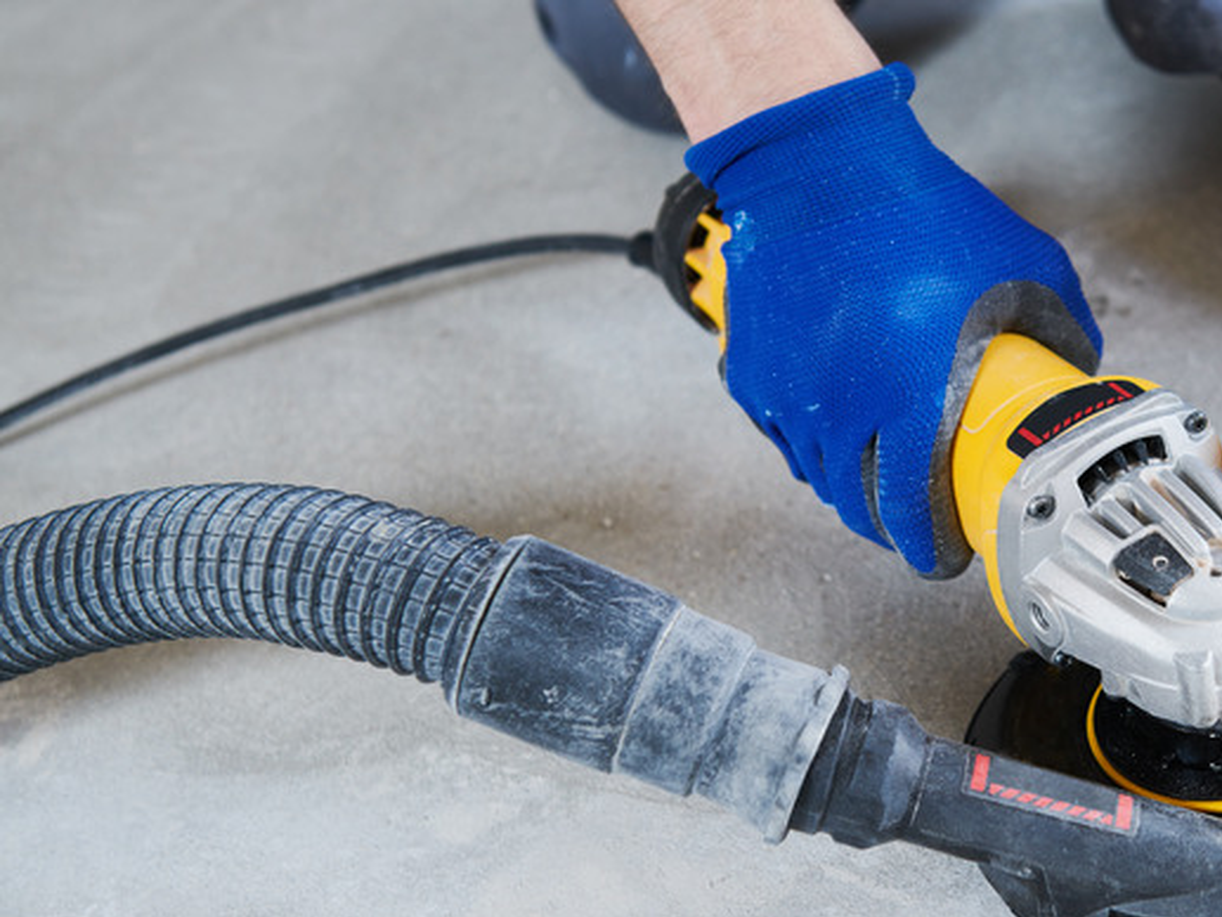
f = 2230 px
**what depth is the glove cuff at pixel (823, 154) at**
78.4 centimetres.

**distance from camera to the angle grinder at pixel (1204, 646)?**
66.8 centimetres.

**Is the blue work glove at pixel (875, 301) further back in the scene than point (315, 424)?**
No.

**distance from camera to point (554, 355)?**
99.1 centimetres.

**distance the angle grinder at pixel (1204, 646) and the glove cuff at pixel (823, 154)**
23.6 centimetres.

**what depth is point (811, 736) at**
68.5 centimetres.

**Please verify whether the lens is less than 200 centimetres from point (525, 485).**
Yes.

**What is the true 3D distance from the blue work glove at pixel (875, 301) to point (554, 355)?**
27.1 centimetres.

